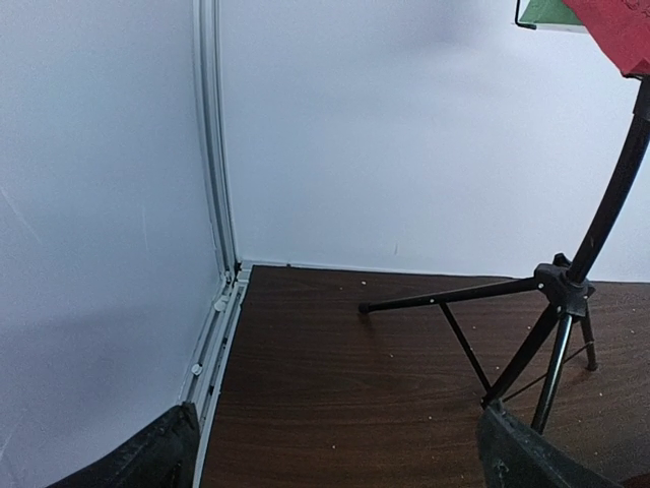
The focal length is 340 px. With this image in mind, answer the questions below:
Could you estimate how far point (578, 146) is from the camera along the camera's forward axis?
0.478 metres

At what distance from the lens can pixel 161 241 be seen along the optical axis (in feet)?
1.267

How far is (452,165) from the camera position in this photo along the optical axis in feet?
1.695

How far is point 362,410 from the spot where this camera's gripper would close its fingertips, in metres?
0.345

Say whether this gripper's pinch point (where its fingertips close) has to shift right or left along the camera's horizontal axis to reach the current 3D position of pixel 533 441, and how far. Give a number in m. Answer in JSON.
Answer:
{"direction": "right", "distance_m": 0.048}

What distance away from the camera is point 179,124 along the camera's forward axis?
39.7cm

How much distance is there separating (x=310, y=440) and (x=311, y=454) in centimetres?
1.9

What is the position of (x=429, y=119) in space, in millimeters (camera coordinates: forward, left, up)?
(475, -142, 202)

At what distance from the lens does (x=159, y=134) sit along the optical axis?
35.2 cm

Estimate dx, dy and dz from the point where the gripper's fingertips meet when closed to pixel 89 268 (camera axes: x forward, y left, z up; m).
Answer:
(0.150, 0.212, 0.039)

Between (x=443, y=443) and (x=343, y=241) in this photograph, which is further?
(x=343, y=241)

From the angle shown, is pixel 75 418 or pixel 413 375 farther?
pixel 413 375

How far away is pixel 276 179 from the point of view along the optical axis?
21.26 inches

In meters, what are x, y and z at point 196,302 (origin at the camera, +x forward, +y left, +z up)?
(0.502, 0.216, -0.076)

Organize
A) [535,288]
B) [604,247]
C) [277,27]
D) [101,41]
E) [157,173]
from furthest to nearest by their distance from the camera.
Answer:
1. [604,247]
2. [277,27]
3. [157,173]
4. [535,288]
5. [101,41]

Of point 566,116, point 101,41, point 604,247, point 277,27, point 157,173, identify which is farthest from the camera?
point 604,247

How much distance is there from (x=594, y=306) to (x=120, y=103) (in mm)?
850

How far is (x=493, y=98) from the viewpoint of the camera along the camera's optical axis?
449mm

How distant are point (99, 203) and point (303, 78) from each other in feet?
1.077

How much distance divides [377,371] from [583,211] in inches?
19.92

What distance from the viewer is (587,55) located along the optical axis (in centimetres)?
38.5

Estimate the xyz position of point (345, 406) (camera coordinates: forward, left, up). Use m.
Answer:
(0.408, -0.014, -0.194)

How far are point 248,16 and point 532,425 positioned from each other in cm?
58.7

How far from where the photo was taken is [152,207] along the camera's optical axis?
0.355 meters

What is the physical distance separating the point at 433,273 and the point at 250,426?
422 millimetres

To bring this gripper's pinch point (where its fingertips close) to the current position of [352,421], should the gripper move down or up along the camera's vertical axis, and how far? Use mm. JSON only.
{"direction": "down", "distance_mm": 155}

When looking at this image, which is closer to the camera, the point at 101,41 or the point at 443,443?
the point at 101,41
